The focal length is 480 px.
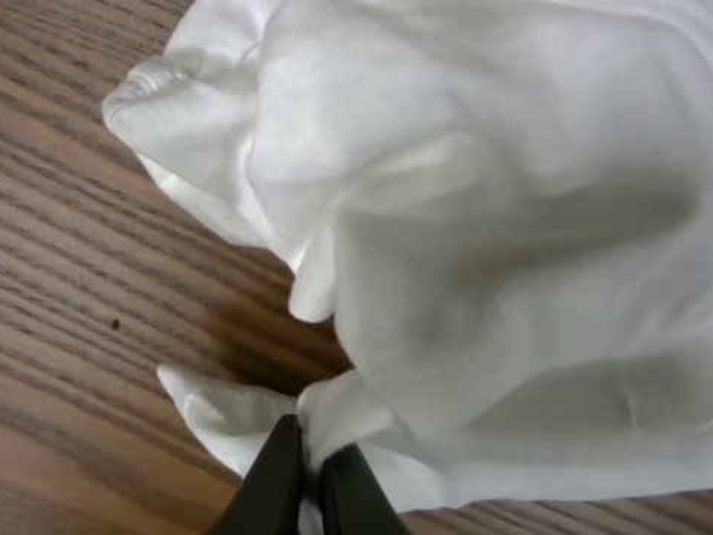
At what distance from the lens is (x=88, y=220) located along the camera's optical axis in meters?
0.129

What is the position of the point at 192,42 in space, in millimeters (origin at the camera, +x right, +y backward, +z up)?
(-34, -97, 46)

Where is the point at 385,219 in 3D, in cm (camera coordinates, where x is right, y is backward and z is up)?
(0.6, -11.1, 1.1)

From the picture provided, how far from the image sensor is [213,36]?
0.097 metres

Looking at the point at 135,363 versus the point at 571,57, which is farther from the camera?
the point at 135,363

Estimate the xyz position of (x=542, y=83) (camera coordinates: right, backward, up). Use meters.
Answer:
(0.041, -0.110, 0.040)

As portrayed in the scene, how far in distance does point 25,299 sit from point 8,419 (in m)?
0.048

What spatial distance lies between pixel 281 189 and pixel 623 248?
0.079m

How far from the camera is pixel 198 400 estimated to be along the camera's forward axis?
139mm

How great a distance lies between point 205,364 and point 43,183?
0.070 metres

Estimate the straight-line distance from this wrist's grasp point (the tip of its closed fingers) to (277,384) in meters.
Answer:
0.058

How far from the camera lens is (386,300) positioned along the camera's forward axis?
111 mm

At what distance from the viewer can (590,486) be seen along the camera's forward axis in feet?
0.466

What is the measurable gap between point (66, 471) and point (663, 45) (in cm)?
21.5

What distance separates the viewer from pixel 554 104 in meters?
0.111

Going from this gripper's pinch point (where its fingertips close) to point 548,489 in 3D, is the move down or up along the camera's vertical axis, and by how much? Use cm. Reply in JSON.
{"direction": "down", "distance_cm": 3.0}

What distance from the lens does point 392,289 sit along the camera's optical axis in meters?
0.111

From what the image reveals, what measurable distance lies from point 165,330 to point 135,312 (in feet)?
0.034

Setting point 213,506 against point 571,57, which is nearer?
point 571,57

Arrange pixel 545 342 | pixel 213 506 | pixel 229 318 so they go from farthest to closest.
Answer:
1. pixel 213 506
2. pixel 229 318
3. pixel 545 342

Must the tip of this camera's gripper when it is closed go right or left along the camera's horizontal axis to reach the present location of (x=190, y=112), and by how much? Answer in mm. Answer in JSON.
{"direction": "left", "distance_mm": 23}

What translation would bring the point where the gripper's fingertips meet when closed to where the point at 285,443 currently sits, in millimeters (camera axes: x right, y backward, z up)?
(-2, 16, 5)

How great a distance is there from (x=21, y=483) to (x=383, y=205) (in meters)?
0.165

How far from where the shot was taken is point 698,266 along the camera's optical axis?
0.400 feet

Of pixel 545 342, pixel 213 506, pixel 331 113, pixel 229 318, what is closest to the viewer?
pixel 331 113

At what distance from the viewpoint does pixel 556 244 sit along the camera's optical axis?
0.115m

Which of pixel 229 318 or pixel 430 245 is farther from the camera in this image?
pixel 229 318
